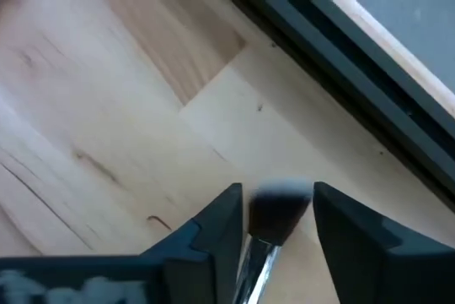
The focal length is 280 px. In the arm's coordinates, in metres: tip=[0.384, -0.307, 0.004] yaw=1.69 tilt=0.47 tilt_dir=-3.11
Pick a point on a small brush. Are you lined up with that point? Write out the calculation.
Small brush: pixel (281, 198)
Where the gripper would land: (283, 195)
Gap right in the image ≈ -0.001 m
Gap up in the image ≈ -0.001 m
Image right, in the arm's axes = (cos(yaw), sin(yaw)) = (cos(1.69), sin(1.69)) = (-0.119, 0.993)
Image up, in the arm's axes = (-sin(yaw), cos(yaw)) = (-0.993, -0.119)
Move = gap right · image right + gap up · image up = -0.001 · (-0.119, 0.993) + (-0.001) · (-0.993, -0.119) = (0.001, -0.001) m
New position = tip + move = (0.384, -0.307) + (0.001, -0.001) = (0.385, -0.308) m
Distance to move = √(0.001² + (-0.001)²) = 0.001 m
Lined up (within 0.02 m)? 0.001 < 0.02, so yes
